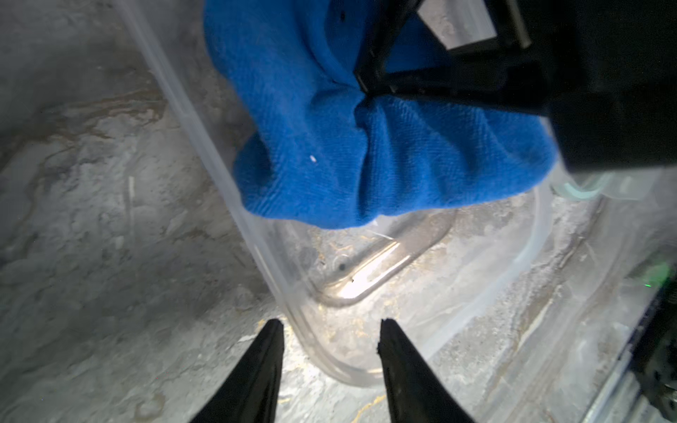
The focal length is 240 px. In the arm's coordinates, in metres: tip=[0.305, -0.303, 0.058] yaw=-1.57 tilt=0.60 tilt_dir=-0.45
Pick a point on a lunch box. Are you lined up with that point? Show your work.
Lunch box: pixel (352, 289)
Where the gripper would land if lowered vertically: (311, 297)
Error right in the picture: about 0.026 m
Error up in the picture: about 0.002 m
Picture right, in the arm's axes = (cos(yaw), sin(yaw)) = (cos(-1.57), sin(-1.57)) = (0.001, -1.000)
Picture up, in the arm's axes = (-sin(yaw), cos(yaw)) = (1.000, 0.001)
Move = error right * picture right + error up * picture up = 0.026 * (0.001, -1.000) + 0.002 * (1.000, 0.001) = (0.002, -0.026) m
Goal = tip + move = (0.305, -0.303) + (0.002, -0.026) = (0.307, -0.329) m
Length of the move = sqrt(0.002^2 + (-0.026)^2) = 0.026 m
Lined up (within 0.02 m)? 0.026 >= 0.02, so no
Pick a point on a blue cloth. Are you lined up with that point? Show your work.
Blue cloth: pixel (329, 165)
Where the gripper would land if lowered vertically: (311, 297)
Error right in the picture: about -0.002 m
Error up in the picture: about 0.065 m
Picture right, in the arm's axes = (cos(yaw), sin(yaw)) = (cos(-1.57), sin(-1.57)) = (0.001, -1.000)
Picture up, in the arm's axes = (-sin(yaw), cos(yaw)) = (1.000, 0.001)
Move = error right * picture right + error up * picture up = -0.002 * (0.001, -1.000) + 0.065 * (1.000, 0.001) = (0.065, 0.002) m
Goal = tip + move = (0.305, -0.303) + (0.065, 0.002) = (0.370, -0.301) m
Length of the move = sqrt(0.065^2 + 0.002^2) = 0.065 m
Lined up (within 0.02 m)? 0.065 >= 0.02, so no
